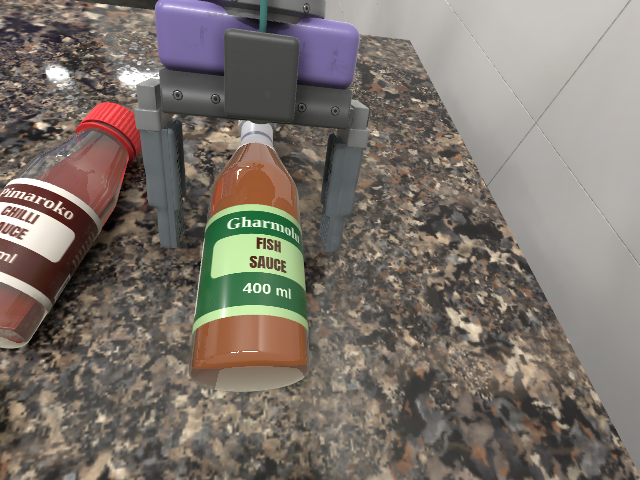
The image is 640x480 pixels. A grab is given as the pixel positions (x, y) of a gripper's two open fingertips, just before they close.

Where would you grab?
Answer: [[177, 297], [321, 297]]

